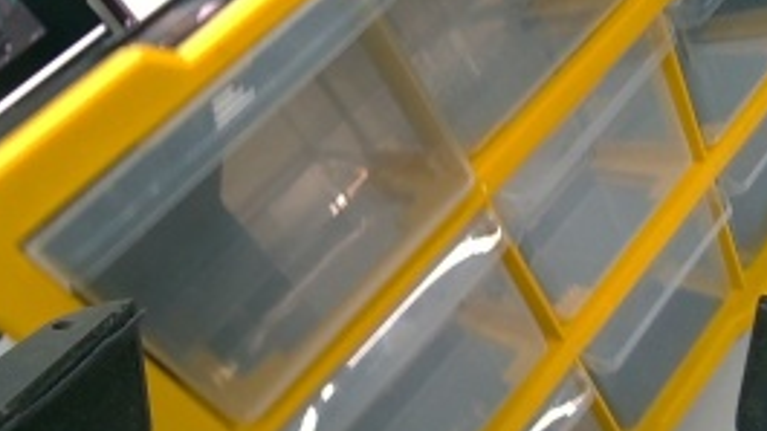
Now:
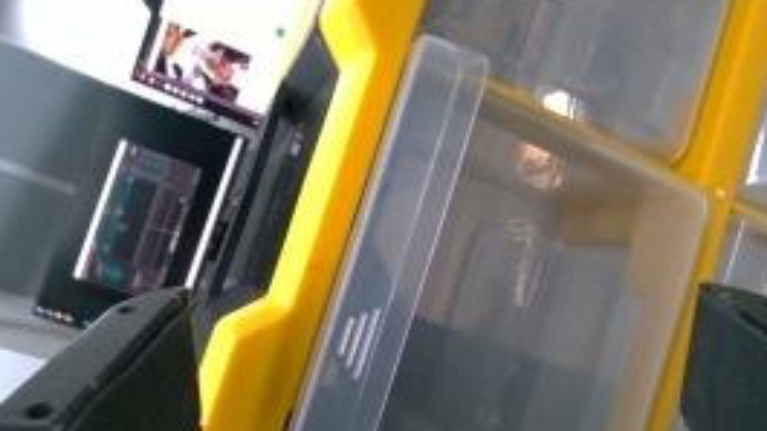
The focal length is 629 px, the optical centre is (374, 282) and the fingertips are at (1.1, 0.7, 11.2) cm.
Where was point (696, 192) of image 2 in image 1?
[472, 177]
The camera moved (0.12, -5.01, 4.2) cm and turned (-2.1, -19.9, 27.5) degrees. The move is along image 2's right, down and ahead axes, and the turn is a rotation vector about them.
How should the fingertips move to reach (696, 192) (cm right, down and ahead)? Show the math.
In image 1: (472, 177)
Lens distortion: small
With the camera's turn undone = (472, 177) rotated by (2.1, 19.9, -27.5) degrees = (635, 48)
Shift in y = 48 - 192 = -144 px
Pixels from centre = 48 - 282 = -234 px
Depth = (focal length × move down - pixels from centre × move ahead) / shift = (629 × (-5.01) - (-234) × 4.2) / (-144) = (-3151.29 - (-982.8)) / (-144) = -2168.49 / (-144) = 15.1 cm
Right of the camera = (x - centre x) × depth / focal length = (696 - 374) × 15.1 / 629 = 7.7 cm
Down from the camera = (y - centre y) × depth / focal length = (192 - 282) × 15.1 / 629 = -2.2 cm
Offset = (right, down, depth) - fingertips = (7.7, -2.2, 15.1) - (1.1, 0.7, 11.2) = (6.6, -2.9, 3.9) cm
Between the fingers? no
